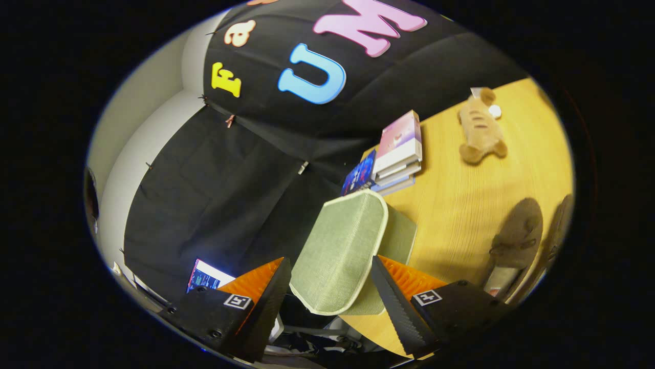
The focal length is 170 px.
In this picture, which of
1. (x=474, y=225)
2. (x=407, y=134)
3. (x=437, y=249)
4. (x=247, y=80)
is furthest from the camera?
(x=247, y=80)

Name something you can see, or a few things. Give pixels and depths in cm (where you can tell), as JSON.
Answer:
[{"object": "plush toy", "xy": [480, 125]}, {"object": "wooden table", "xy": [460, 205], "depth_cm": 27.9}, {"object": "green storage box lid", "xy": [340, 248], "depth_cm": 27.0}]

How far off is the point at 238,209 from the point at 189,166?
0.598 metres

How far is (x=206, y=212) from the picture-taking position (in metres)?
0.898

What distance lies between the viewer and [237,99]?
0.901 m

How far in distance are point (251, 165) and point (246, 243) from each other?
622mm

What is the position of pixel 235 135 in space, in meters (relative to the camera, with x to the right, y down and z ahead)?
(-0.792, -0.518, 1.133)

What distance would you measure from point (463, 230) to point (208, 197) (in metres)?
1.312

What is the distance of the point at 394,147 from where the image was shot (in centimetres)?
47.1

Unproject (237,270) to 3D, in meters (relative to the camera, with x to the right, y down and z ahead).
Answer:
(-0.624, 0.593, 0.854)

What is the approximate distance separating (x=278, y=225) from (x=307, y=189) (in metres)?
0.353

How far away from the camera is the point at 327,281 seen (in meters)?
0.234

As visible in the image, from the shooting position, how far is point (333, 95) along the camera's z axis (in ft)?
2.195

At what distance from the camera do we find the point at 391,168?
452mm

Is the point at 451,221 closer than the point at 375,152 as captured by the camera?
Yes

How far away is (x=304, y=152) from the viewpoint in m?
1.189

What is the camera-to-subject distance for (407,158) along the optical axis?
1.294 ft
